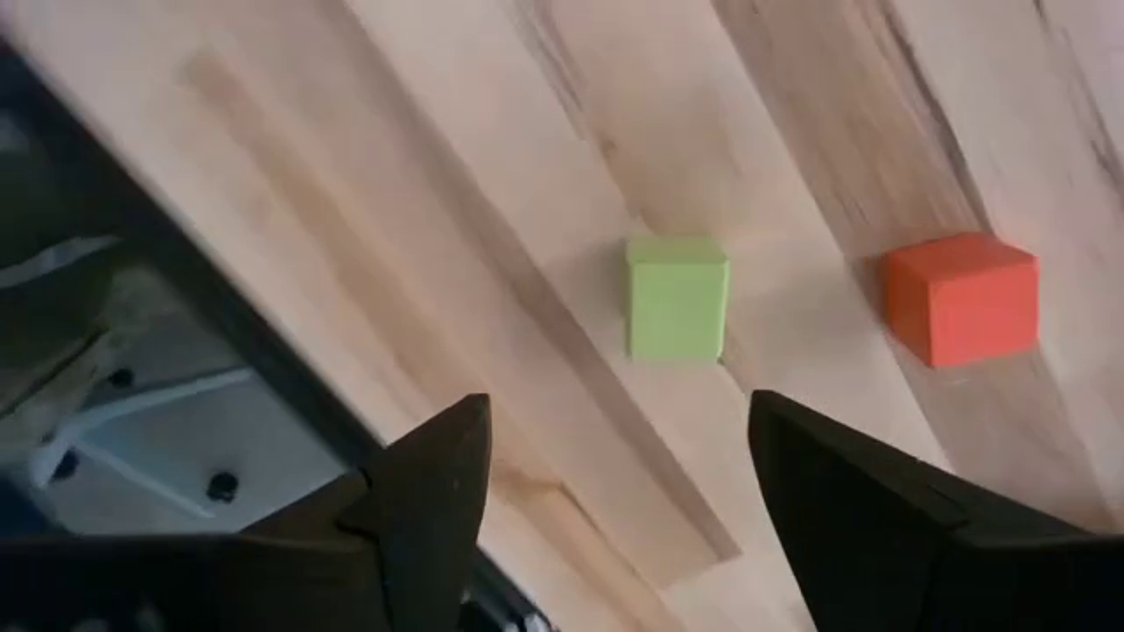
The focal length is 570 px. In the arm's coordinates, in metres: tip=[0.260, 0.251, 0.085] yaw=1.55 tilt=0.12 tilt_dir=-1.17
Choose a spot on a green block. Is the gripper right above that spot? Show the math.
Green block: pixel (677, 264)
Spot straight below the gripper: (632, 297)
Offset right in the image ≈ 0.013 m
Offset up in the image ≈ 0.010 m
Image right, in the arm's axes = (cos(yaw), sin(yaw)) = (cos(1.55), sin(1.55)) = (0.021, 1.000)
Image up, in the arm's axes = (-sin(yaw), cos(yaw)) = (-1.000, 0.021)
Move = offset right × image right + offset up × image up = 0.013 × (0.021, 1.000) + 0.010 × (-1.000, 0.021) = (-0.010, 0.013) m
Goal = tip + move = (0.260, 0.251) + (-0.010, 0.013) = (0.250, 0.264) m
Distance to move = √((-0.010)² + 0.013²) = 0.016 m
Lined up (within 0.02 m)? 0.016 < 0.02, so yes
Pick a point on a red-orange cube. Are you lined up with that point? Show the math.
Red-orange cube: pixel (961, 280)
Spot straight below the gripper: (632, 297)
Offset right in the image ≈ 0.093 m
Offset up in the image ≈ 0.007 m
Image right, in the arm's axes = (cos(yaw), sin(yaw)) = (cos(1.55), sin(1.55)) = (0.021, 1.000)
Image up, in the arm's axes = (-sin(yaw), cos(yaw)) = (-1.000, 0.021)
Move = offset right × image right + offset up × image up = 0.093 × (0.021, 1.000) + 0.007 × (-1.000, 0.021) = (-0.005, 0.093) m
Goal = tip + move = (0.260, 0.251) + (-0.005, 0.093) = (0.255, 0.344) m
Distance to move = √((-0.005)² + 0.093²) = 0.093 m
Lined up (within 0.02 m)? 0.093 ≥ 0.02, so no
